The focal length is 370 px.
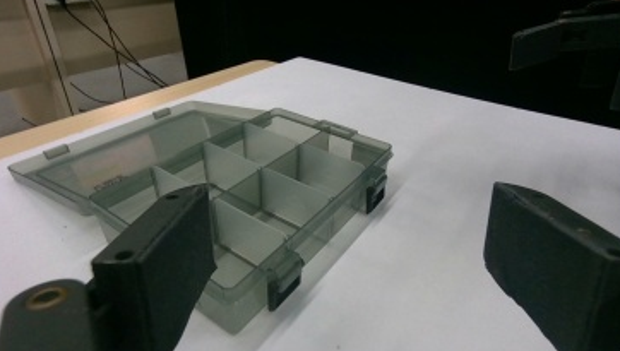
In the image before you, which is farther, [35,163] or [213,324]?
[35,163]

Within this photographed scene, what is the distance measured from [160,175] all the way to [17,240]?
0.105 meters

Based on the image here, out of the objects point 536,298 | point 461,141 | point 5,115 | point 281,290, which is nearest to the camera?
point 536,298

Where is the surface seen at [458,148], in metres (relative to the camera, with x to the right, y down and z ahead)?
(0.163, -0.030, 0.403)

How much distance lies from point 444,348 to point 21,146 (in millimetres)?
451

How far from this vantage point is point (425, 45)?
2.879 ft

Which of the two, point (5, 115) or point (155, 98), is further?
point (5, 115)

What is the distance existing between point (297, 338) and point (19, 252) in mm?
196

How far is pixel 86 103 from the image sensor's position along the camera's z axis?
1.788m

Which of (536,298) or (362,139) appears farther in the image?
(362,139)

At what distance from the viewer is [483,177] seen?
0.354m

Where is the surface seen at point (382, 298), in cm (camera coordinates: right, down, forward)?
(4.6, 7.7, 23.0)

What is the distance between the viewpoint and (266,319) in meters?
0.215

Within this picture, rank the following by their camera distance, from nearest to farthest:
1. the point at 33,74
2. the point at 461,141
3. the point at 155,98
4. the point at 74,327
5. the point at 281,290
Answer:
the point at 74,327, the point at 281,290, the point at 461,141, the point at 155,98, the point at 33,74

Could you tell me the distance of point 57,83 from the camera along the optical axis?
58.36 inches

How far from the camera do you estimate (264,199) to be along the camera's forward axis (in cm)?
29.0

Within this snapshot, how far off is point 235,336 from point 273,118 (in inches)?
8.86

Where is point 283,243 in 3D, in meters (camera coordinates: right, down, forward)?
(-0.015, 0.038, 0.207)

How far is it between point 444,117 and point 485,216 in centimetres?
20.5

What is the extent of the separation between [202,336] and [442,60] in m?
0.836

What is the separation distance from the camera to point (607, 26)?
23.8cm

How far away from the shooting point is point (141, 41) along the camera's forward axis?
1657 millimetres

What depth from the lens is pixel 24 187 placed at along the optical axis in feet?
1.025
